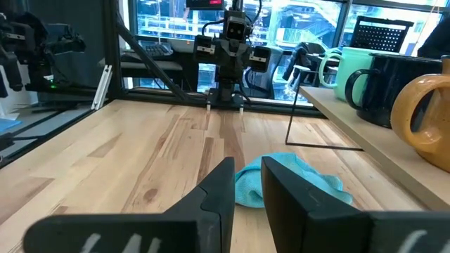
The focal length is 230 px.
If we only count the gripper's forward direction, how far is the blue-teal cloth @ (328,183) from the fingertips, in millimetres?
Still 235 millimetres.

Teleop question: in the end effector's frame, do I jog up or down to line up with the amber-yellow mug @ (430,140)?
To aim directly at the amber-yellow mug @ (430,140), the end effector must shift, in its own frame, down.

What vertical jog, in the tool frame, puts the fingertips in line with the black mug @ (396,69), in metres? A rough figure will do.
The TCP, moving up or down in the gripper's frame to center on the black mug @ (396,69), needs to go 0.02 metres up.

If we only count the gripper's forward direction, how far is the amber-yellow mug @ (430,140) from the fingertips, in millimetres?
Still 110 millimetres.

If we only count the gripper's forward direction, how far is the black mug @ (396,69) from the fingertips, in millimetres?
Still 215 millimetres.

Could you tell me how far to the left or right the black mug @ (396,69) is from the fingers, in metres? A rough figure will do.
It comes to 0.21 metres right.

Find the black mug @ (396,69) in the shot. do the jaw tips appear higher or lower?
In the shot, the jaw tips appear lower than the black mug @ (396,69).

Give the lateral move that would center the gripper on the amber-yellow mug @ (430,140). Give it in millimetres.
189 millimetres right to line up with the amber-yellow mug @ (430,140).

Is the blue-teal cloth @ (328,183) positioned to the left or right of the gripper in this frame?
Right for the blue-teal cloth @ (328,183).

